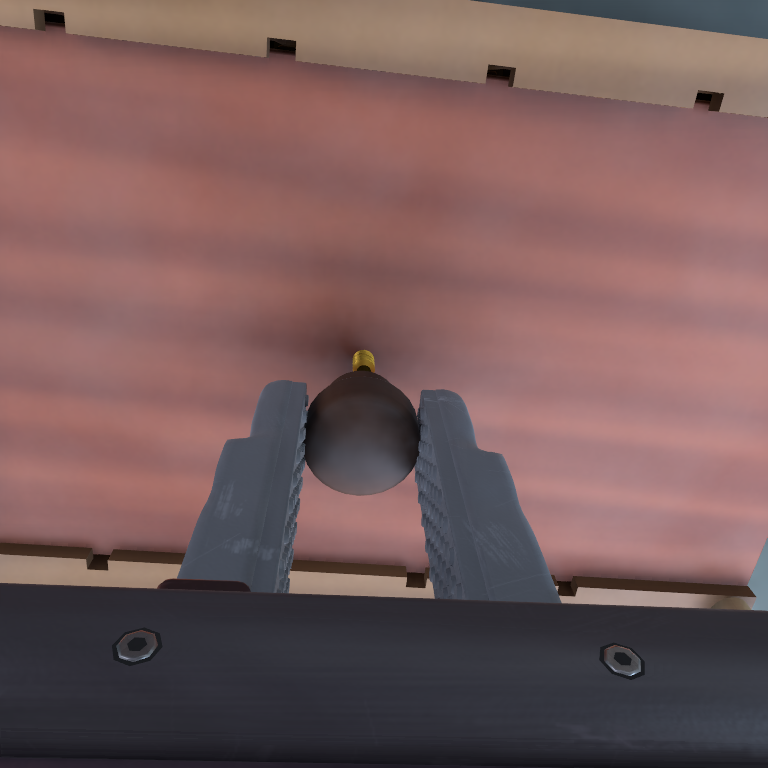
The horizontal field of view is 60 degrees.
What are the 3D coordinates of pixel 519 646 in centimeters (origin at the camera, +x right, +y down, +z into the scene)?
(1.5, 2.8, 7.1)

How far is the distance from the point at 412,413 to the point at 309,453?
26mm

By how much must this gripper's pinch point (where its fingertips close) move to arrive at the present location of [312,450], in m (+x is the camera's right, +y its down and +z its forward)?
(-0.011, 0.006, -0.012)

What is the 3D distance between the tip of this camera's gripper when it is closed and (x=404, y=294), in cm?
3.8

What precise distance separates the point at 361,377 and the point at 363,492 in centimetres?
2.8

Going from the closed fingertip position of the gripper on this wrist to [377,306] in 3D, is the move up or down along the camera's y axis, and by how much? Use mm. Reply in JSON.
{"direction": "up", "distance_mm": 30}

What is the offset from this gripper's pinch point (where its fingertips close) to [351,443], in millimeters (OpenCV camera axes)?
(-2, 4, -14)

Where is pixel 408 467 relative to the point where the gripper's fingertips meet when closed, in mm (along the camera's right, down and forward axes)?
(11, 11, -8)

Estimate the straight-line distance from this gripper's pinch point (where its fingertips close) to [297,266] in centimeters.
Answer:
4.5

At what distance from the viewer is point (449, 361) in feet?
0.613

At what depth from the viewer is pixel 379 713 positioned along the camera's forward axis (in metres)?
0.062

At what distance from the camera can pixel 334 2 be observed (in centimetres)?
14.4

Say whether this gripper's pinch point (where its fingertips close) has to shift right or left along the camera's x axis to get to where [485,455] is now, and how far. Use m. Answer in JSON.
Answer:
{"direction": "right", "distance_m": 0.026}

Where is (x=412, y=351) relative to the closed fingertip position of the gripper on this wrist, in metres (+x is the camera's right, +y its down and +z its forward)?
(0.014, -0.018, 0.022)

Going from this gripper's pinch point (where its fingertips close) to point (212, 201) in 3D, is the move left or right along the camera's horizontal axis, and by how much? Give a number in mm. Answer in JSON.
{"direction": "left", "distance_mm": 38}

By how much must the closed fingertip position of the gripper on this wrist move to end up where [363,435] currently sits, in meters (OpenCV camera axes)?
(0.001, 0.002, -0.015)

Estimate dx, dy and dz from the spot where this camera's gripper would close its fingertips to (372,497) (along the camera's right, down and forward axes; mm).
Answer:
(2, 26, 42)

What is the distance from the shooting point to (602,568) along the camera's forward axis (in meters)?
0.221

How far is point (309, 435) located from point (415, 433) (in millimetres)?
24

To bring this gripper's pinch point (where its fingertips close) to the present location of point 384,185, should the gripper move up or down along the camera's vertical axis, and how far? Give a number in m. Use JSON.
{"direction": "up", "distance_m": 0.059}
